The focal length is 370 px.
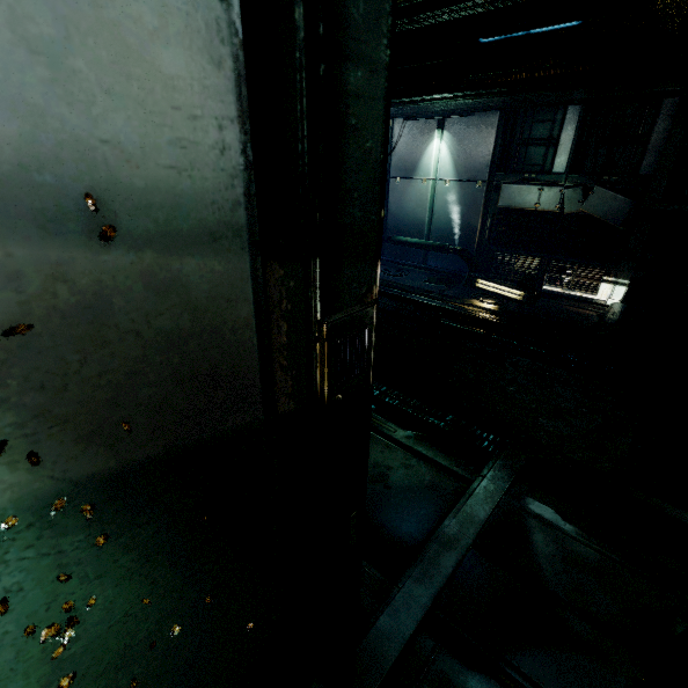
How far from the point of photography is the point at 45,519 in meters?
0.69

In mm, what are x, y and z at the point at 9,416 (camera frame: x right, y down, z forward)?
(-548, 119, 600)

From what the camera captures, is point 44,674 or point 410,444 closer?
point 44,674

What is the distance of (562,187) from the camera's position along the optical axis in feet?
31.0

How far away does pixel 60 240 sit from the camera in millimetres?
582

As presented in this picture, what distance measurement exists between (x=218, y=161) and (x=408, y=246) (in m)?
12.2

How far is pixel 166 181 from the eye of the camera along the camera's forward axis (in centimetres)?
67

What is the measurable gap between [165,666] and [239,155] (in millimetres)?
1381

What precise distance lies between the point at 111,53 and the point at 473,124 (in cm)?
1199

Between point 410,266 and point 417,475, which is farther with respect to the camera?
point 410,266

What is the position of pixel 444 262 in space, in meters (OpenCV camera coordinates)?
(3.30, -2.68, 12.25)

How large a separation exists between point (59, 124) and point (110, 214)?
0.44 ft

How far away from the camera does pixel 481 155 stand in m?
10.5

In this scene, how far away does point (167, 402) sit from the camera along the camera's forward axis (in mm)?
806

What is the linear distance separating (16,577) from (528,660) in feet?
10.3

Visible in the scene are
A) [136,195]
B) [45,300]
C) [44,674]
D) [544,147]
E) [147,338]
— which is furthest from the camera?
[544,147]

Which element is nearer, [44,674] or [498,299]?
[44,674]

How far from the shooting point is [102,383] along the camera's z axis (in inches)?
27.3

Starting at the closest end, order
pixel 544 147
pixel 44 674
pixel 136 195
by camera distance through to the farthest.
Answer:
pixel 136 195
pixel 44 674
pixel 544 147

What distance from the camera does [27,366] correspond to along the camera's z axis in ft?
1.96

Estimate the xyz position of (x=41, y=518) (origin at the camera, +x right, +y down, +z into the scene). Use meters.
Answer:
(-0.57, 0.33, 0.68)

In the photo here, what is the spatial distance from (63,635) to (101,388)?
1.49ft

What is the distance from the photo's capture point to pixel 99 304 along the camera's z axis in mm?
649
